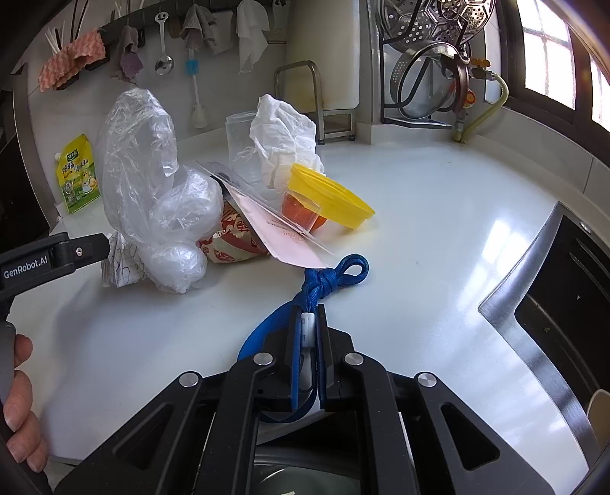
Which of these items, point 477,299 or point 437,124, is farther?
point 437,124

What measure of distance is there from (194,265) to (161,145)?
7.8cm

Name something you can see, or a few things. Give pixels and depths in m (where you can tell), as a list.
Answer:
- steel sink (564, 289)
- yellow bowl (331, 198): 0.163 m
- clear cup (239, 137)
- blue strap (331, 274): 0.143 m
- pink card (278, 232): 0.157 m
- white bag (282, 133): 0.191 m

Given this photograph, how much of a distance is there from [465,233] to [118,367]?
11.82 inches

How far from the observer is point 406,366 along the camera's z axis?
0.10 m

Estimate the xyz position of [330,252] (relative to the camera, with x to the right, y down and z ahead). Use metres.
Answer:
(0.018, -0.005, 0.175)

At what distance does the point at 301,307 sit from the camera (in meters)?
0.12

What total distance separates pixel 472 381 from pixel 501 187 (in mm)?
340

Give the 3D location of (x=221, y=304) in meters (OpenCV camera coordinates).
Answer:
(-0.055, 0.029, 0.144)

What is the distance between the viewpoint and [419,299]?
0.14m

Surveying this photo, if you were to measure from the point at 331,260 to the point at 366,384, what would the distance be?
0.11 m

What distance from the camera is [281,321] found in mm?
120

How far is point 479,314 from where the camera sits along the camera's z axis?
0.395 feet

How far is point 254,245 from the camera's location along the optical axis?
0.16 meters

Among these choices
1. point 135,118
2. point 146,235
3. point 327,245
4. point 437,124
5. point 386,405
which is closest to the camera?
point 386,405

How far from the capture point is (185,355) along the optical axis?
11.7 centimetres

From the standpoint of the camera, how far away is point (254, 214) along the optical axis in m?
0.15

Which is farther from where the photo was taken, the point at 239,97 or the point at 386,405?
the point at 239,97
